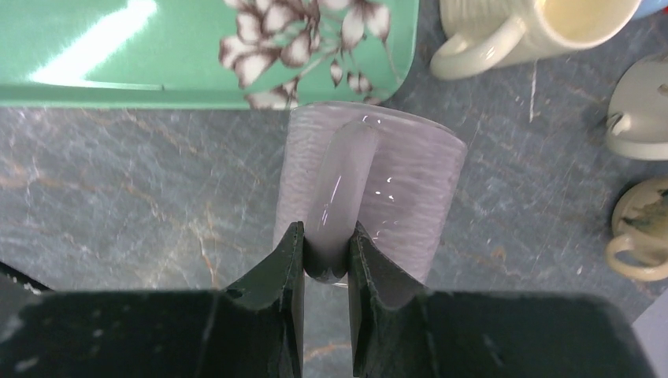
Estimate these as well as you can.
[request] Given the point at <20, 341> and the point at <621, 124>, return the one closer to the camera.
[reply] the point at <20, 341>
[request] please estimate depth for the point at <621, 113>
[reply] about 0.321m
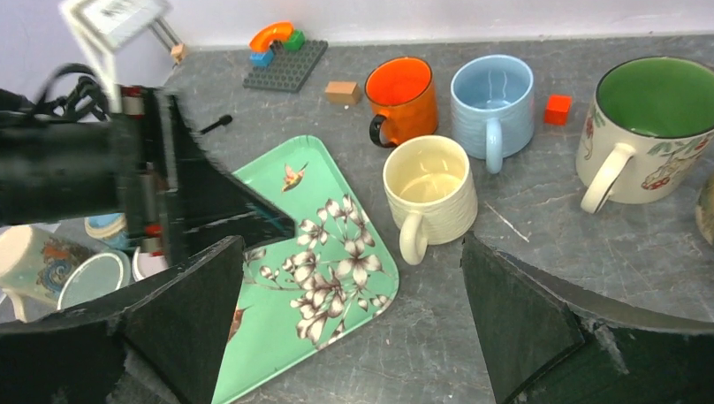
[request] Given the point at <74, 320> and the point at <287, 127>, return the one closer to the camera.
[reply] the point at <74, 320>
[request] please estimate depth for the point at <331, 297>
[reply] about 0.444m
